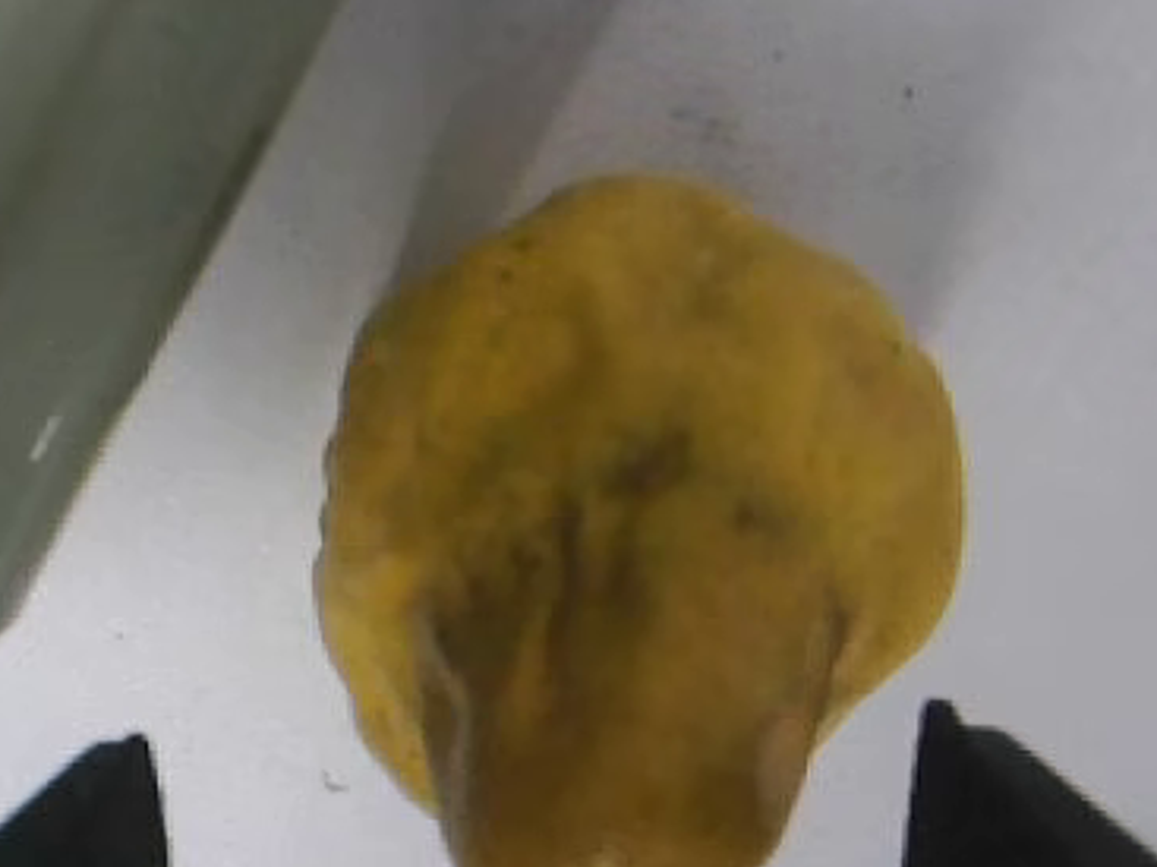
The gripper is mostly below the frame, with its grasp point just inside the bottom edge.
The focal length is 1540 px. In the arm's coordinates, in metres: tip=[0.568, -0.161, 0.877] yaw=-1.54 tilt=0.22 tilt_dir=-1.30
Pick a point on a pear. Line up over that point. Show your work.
Pear: at (632, 534)
Spot straight below the gripper: (544, 834)
Gap right in the picture ≈ 0.013 m
Gap up in the picture ≈ 0.018 m
Picture right, in the arm's axes = (cos(yaw), sin(yaw)) = (cos(-1.54), sin(-1.54)) = (0.031, -1.000)
Picture up, in the arm's axes = (-sin(yaw), cos(yaw)) = (1.000, 0.031)
Move = gap right × picture right + gap up × picture up = 0.013 × (0.031, -1.000) + 0.018 × (1.000, 0.031) = (0.018, -0.012) m
Target = tip + move = (0.568, -0.161) + (0.018, -0.012) = (0.586, -0.173) m
Length of the move = √(0.018² + (-0.012)²) = 0.022 m
Already lined up (within 0.02 m)? 0.022 ≥ 0.02, so no
